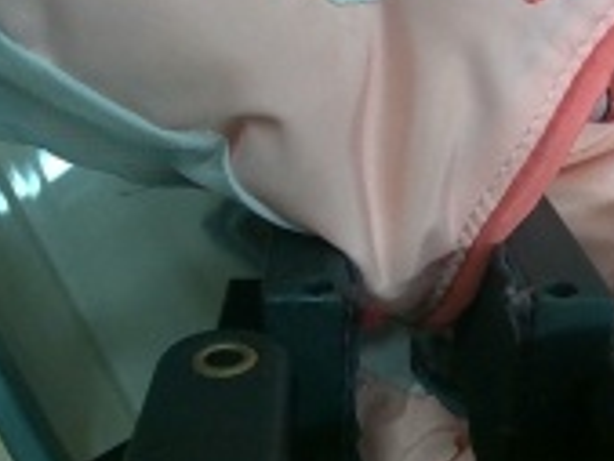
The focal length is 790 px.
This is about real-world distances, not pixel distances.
Q: distance from the spot at column 336, row 9 to the spot at column 463, row 205?
A: 2.3 cm
Q: Which of these two is further from the camera: the spot at column 81, row 437, the spot at column 357, row 212?
A: the spot at column 81, row 437
Q: the depth at the spot at column 419, row 444?
A: 9.3 cm
Q: What margin of depth does the spot at column 41, row 303 have over the spot at column 379, row 215?
A: 12.0 cm
Q: Say the depth of the spot at column 336, row 9.
A: 7.4 cm
Q: Find the depth of the spot at column 463, row 205.
A: 7.7 cm
Q: Give an estimate of the distance between the spot at column 419, row 444 and the spot at column 379, row 215.
A: 3.1 cm
